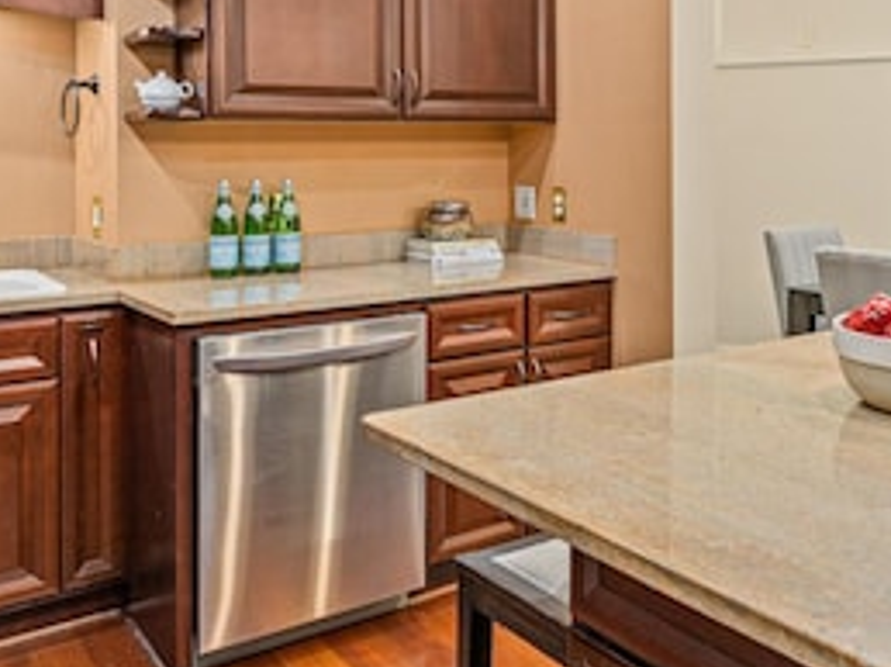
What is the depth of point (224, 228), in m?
3.19
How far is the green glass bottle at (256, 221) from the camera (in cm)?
325.8
